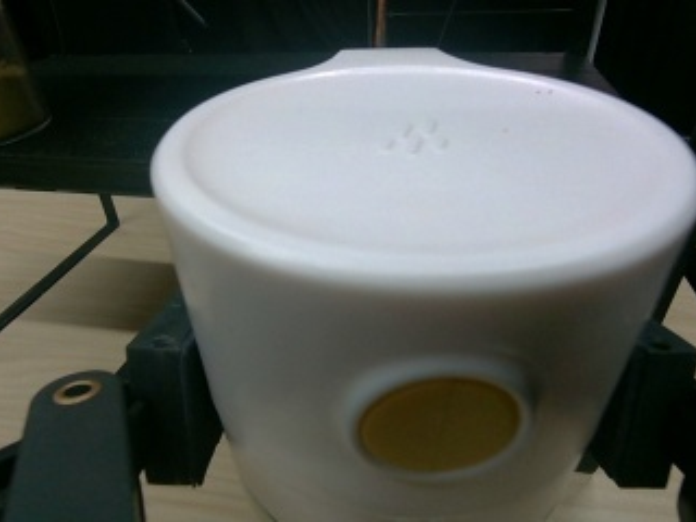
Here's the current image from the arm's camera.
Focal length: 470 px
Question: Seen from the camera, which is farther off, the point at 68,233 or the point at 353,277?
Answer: point at 68,233

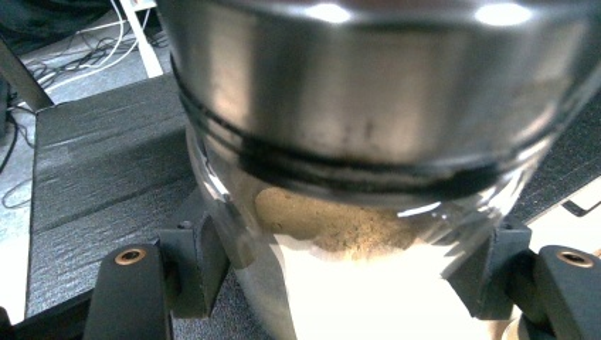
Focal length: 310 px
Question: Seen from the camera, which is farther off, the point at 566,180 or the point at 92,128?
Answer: point at 92,128

